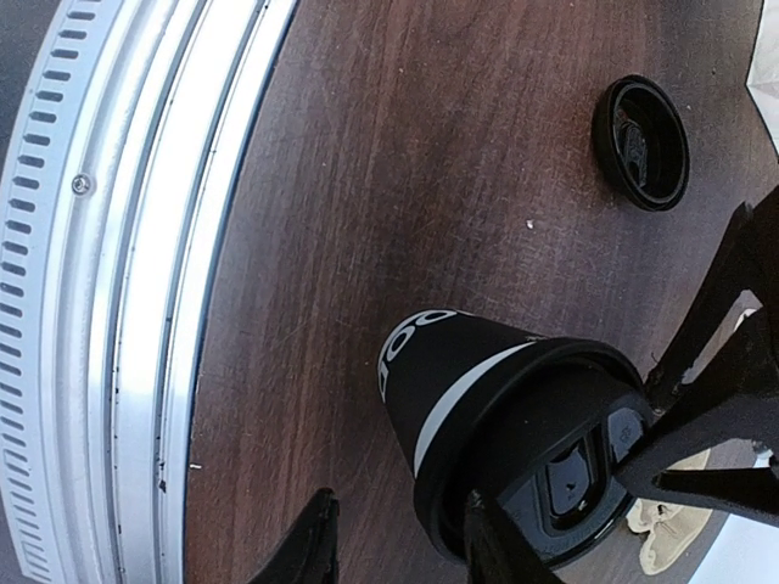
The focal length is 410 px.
Work out how far left or right the metal rail at (x=134, y=304) is from the claw. (in centimeters) Round it. left 13
Work out how far left or right the loose black lid at (x=642, y=142) is from the claw. (in centimeters) Round it. right 16
Work out how far left or right the takeout coffee at (x=463, y=377) is from the claw. (in centimeters) Round it. right 2
Approach-axis distance from fingertips to the loose black lid at (x=642, y=142), please. (in centimeters) Round it. 19
How far in the gripper's pointing direction does the takeout coffee at (x=463, y=377) lie beyond the fingertips (centimeters)? Round it. 4
How far in front of the end effector tip, along its axis, is the metal rail at (x=134, y=304) (centimeters)? Round it. 9
